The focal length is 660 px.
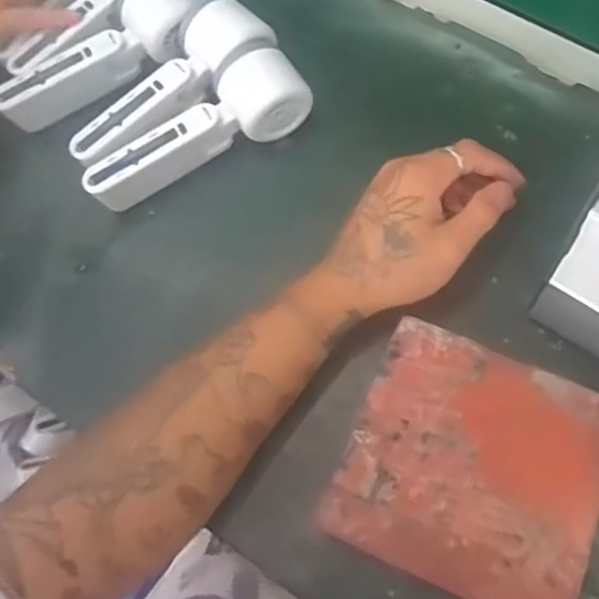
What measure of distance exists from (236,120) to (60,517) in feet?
0.877

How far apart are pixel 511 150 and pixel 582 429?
21.5 centimetres

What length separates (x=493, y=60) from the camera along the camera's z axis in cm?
49.1

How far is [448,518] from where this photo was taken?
0.385 m

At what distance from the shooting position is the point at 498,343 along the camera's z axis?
1.419 ft

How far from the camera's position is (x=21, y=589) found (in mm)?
374

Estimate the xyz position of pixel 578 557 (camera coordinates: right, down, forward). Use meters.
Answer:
(0.154, 0.136, 0.364)

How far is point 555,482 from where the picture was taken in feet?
1.240

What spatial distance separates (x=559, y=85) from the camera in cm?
47.3

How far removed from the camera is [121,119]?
488 mm

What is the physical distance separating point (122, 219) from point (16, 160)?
0.092m

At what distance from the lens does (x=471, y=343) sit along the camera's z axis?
40.4cm

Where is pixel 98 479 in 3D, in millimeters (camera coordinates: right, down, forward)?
(-100, 88, 388)

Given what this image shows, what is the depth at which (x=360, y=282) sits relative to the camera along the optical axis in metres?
0.409

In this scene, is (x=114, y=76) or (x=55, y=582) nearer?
(x=55, y=582)

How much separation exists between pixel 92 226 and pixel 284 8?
23.3 centimetres

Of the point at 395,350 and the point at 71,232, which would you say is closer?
the point at 395,350

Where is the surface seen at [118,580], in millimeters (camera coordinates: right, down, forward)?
(-88, 141, 394)

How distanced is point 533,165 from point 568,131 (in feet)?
0.123

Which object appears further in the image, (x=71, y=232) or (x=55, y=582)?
(x=71, y=232)

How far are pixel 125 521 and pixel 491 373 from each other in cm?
21.6
